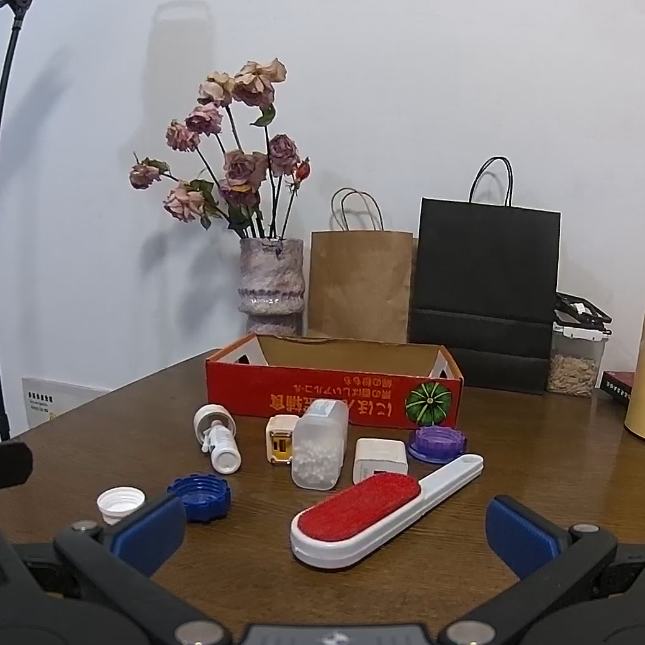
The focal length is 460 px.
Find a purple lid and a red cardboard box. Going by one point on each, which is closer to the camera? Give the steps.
Purple lid: at (434, 444), depth ≈ 48.3 cm
Red cardboard box: at (261, 376), depth ≈ 57.7 cm
Comparison: 48.3 < 57.7
Answer: purple lid
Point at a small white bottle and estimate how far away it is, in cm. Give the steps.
Position in the image: (320, 433)
Edge pixels: (292, 441), (345, 446)
Size in the image = sqrt((345 - 292)^2 + (446 - 441)^2) = 53 px
Real size ≈ 4.8 cm
Distance = focal length * real size / size in the image = 460 * 4.8 / 53 = 41.7 cm
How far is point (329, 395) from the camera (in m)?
0.576
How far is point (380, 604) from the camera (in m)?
0.274
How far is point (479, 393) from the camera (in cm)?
75.3
